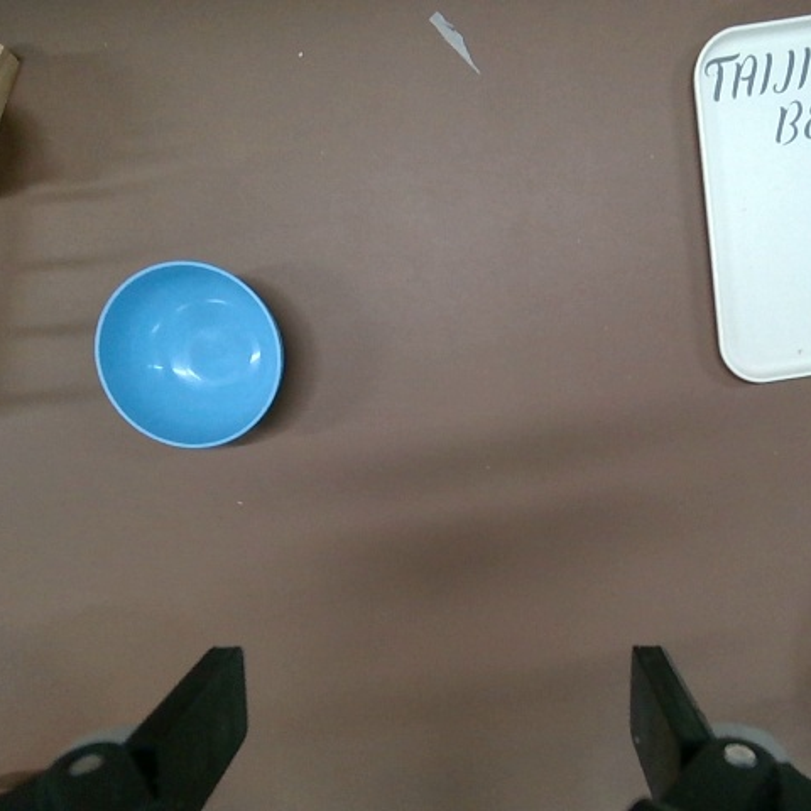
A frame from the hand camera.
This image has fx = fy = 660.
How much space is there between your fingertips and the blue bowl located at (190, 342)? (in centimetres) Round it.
Looks like 42 centimetres.
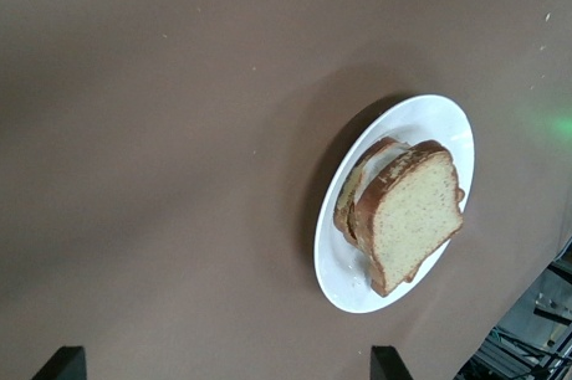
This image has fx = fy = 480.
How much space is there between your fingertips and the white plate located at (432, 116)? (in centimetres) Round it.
Looks like 35 centimetres.
